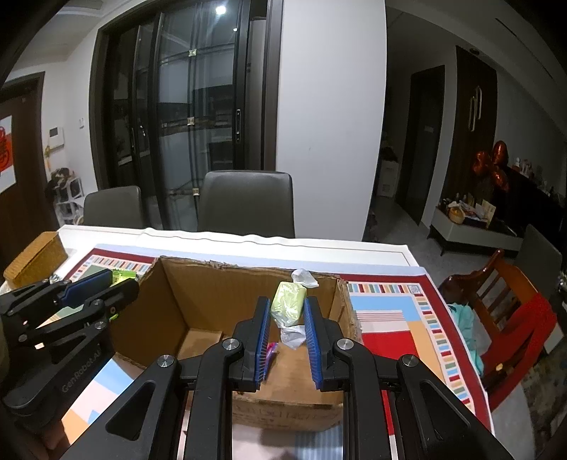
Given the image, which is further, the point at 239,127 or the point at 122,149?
the point at 122,149

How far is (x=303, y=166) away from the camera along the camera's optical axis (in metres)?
1.187

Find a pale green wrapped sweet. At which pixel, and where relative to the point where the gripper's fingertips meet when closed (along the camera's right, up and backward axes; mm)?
[287,303], offset (0, 2, 8)

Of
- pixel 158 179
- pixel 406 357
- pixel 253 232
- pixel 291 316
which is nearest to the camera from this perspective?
pixel 406 357

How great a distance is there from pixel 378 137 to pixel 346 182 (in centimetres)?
33.5

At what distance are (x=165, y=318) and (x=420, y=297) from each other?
0.485 metres

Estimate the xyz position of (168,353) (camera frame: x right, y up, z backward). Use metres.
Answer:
(-0.170, -0.158, -0.253)

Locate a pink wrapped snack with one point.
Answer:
(271, 350)

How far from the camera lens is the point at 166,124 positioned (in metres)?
1.179

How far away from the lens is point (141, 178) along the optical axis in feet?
4.687

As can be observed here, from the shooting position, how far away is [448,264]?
1710mm

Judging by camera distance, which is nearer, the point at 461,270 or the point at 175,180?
the point at 175,180

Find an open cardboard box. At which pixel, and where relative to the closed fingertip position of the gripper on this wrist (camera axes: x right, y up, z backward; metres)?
(198, 293), offset (-0.119, -0.031, -0.141)

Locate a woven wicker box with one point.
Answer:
[35, 260]

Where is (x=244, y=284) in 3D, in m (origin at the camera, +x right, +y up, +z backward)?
(-0.049, -0.048, -0.252)

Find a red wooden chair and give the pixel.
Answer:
(506, 311)

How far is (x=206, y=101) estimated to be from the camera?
1096 mm

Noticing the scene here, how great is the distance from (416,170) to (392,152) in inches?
26.13

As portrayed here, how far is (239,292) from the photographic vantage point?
260 mm

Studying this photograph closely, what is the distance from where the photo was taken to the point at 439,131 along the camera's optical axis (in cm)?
179.2

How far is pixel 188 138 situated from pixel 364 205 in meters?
1.233

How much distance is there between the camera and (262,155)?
1209mm
